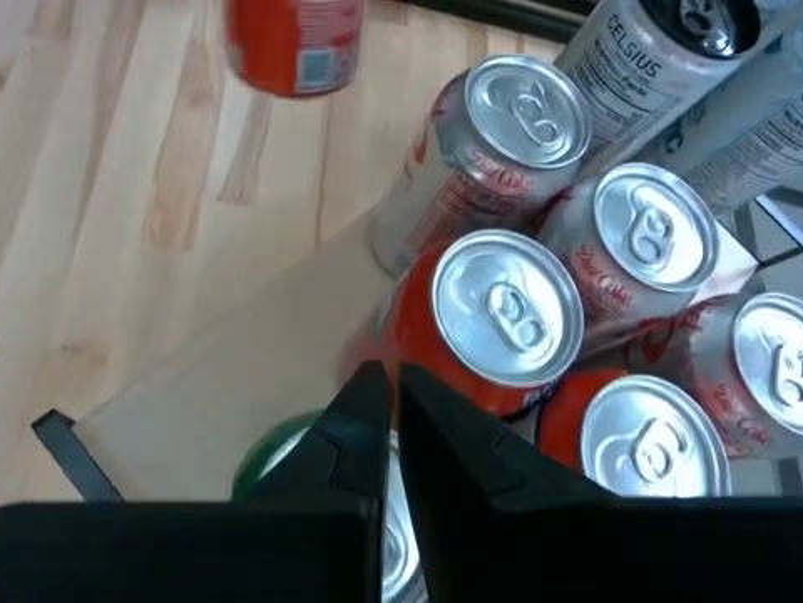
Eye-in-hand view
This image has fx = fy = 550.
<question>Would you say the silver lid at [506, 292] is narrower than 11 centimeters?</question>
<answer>Yes.</answer>
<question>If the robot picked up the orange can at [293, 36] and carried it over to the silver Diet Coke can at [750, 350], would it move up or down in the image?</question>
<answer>Down.</answer>
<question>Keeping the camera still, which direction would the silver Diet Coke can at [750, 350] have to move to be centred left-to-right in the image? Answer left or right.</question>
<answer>Left.</answer>
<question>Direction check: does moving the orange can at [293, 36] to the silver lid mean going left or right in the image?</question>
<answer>Right.</answer>
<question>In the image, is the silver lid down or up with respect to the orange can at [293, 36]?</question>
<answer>Down.</answer>
